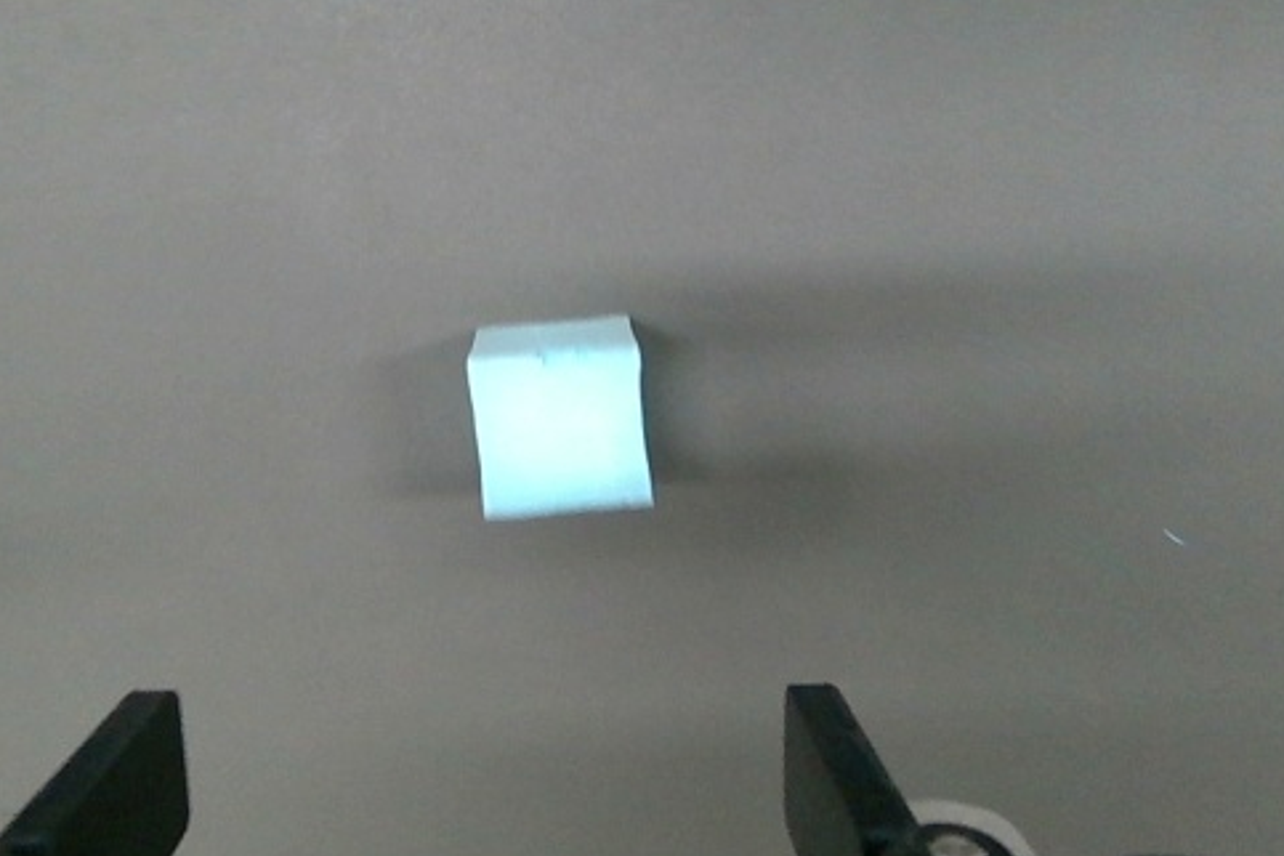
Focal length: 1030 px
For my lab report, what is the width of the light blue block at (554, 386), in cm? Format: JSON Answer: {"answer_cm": 5.7}
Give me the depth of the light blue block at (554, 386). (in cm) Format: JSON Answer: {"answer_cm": 35.8}
